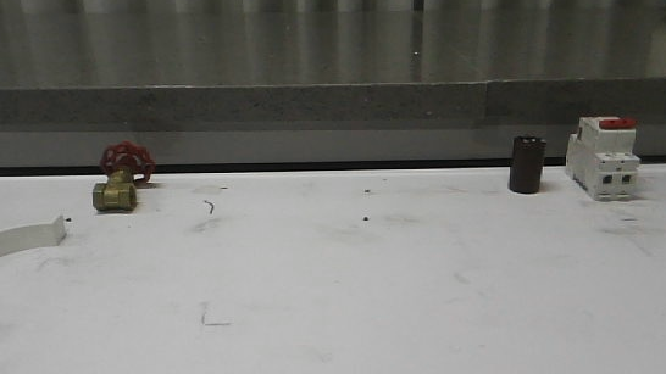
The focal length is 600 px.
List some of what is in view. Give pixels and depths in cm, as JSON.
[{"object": "grey stone counter slab", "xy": [3, 70], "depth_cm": 128.8}, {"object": "dark brown pipe coupling", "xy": [527, 165], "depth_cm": 57.7}, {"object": "brass valve red handwheel", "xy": [122, 160], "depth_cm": 60.2}]
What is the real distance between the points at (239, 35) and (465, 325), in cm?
104.7
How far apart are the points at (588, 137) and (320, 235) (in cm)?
27.8
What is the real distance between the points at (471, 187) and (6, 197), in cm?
47.0
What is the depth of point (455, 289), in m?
0.439
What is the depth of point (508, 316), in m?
0.409
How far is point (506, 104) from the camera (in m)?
0.625
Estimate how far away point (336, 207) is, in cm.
57.8
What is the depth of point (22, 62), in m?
1.323
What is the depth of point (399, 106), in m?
0.621
